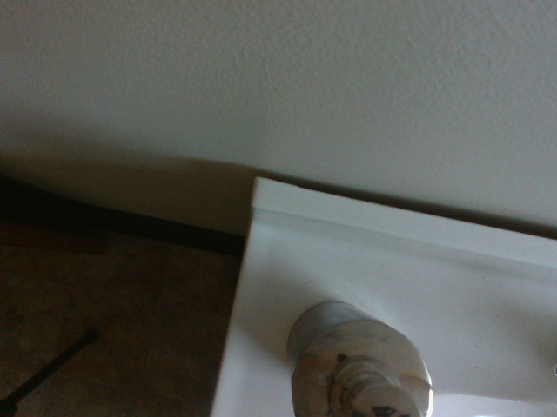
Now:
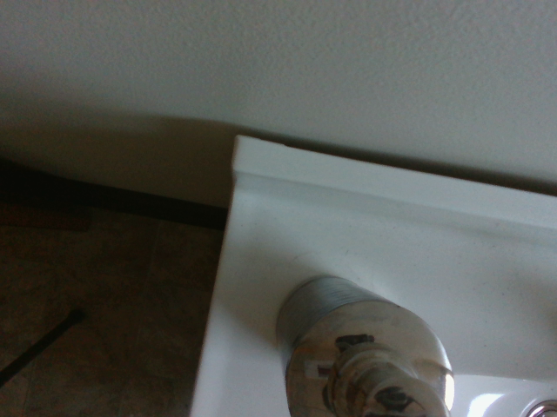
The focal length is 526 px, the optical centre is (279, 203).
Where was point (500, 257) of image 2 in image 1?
[490, 287]
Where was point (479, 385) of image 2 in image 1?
[472, 405]
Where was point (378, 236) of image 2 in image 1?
[379, 266]
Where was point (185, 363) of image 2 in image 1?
[194, 385]
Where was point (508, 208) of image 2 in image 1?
[492, 245]
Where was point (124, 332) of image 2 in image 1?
[135, 353]
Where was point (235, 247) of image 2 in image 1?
[252, 273]
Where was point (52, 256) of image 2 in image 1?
[69, 277]
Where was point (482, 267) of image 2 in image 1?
[473, 296]
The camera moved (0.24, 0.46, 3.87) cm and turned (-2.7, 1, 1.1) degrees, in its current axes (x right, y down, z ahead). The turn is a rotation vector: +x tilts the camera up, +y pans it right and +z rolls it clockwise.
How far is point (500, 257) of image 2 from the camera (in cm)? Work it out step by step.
In image 1: (490, 287)
Lens distortion: small
With the camera's turn undone = (490, 287) rotated by (2.7, -1, -1.1) degrees = (479, 257)
Shift in x = 479 - 500 = -21 px
Pixels from centre = 479 - 279 = 200 px
Depth = (focal length * move right - pixels from centre * move ahead) / shift = (526 * 0.24 - 200 * 3.87) / (-21) = (126.24 - 774) / (-21) = -647.76 / (-21) = 30.8 cm
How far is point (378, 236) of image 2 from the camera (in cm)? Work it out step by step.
In image 1: (379, 266)
Lens distortion: small
With the camera's turn undone = (379, 266) rotated by (2.7, -1, -1.1) degrees = (370, 239)
Shift in x = 370 - 378 = -8 px, too small to triangulate
Depth ~ 30.1 cm
